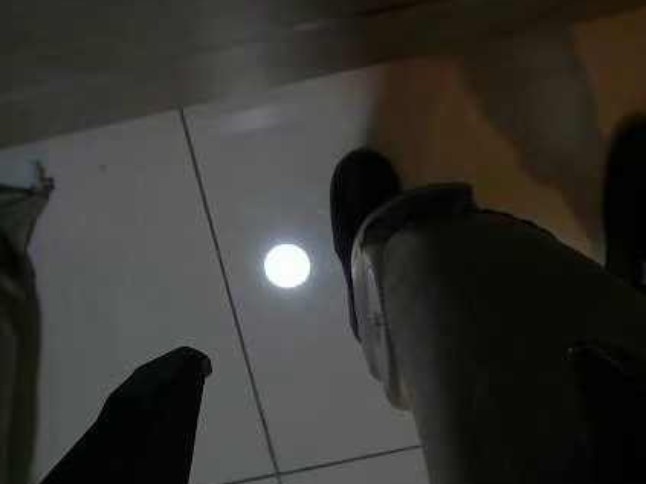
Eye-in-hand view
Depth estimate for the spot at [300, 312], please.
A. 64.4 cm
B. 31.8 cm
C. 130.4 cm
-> A
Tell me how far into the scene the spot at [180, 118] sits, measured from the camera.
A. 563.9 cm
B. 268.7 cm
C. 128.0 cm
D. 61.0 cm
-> D
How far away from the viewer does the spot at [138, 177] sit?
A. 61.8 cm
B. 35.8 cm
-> A
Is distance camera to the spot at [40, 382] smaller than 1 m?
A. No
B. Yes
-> B
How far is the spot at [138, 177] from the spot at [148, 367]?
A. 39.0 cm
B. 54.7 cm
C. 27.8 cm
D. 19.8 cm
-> B
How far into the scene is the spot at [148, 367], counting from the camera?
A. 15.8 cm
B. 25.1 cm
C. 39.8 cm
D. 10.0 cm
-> D
